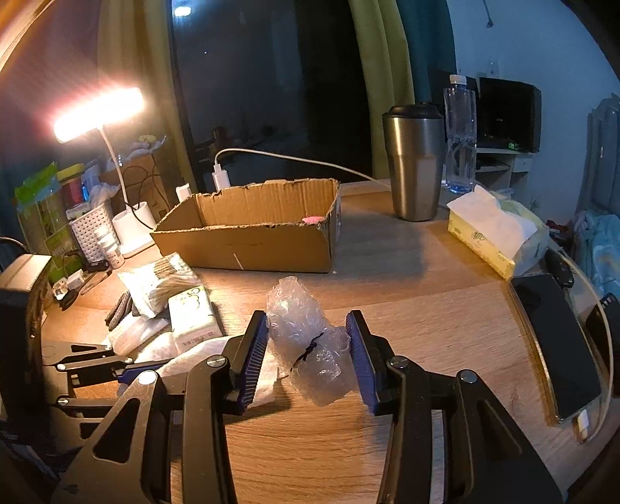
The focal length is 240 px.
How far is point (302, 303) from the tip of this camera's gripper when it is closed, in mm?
22

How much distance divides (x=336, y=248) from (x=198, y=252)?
179mm

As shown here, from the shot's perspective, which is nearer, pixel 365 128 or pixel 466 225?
pixel 466 225

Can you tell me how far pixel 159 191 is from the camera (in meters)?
0.469

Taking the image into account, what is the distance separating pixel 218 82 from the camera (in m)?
0.635

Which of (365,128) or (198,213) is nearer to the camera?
(198,213)

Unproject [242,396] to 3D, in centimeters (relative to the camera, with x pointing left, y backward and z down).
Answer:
(2.1, -6.7, 4.7)

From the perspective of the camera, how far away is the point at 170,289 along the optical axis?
9.28 inches

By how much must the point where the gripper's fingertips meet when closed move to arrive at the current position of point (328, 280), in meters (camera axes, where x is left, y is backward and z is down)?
(-0.022, -0.126, -0.007)

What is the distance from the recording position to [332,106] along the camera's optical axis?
798mm

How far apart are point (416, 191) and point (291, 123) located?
69.1cm

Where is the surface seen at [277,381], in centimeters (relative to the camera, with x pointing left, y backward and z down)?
(2.3, -16.4, 9.9)

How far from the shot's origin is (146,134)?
0.450 metres

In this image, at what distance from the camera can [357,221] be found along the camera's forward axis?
35.2cm

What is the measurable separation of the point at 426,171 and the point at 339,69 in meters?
0.753

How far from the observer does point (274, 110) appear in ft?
2.524

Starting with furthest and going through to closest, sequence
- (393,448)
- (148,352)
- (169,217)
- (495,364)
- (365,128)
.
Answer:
(365,128) > (169,217) > (148,352) > (495,364) > (393,448)

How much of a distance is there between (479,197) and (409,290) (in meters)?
0.155

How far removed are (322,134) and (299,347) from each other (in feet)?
2.974

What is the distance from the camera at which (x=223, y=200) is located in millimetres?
377

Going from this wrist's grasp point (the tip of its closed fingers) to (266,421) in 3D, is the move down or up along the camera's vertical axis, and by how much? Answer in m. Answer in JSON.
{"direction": "down", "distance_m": 0.083}

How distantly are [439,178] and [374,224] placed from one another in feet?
0.390

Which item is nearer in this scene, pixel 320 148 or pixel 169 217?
pixel 169 217

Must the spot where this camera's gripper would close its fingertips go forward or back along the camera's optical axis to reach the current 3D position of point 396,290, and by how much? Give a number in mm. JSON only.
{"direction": "forward", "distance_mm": 96}

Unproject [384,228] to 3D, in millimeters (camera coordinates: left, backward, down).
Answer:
(-109, -325, -35)

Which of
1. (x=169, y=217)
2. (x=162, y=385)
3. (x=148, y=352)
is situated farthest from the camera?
(x=169, y=217)

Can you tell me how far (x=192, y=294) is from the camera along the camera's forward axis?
0.228m
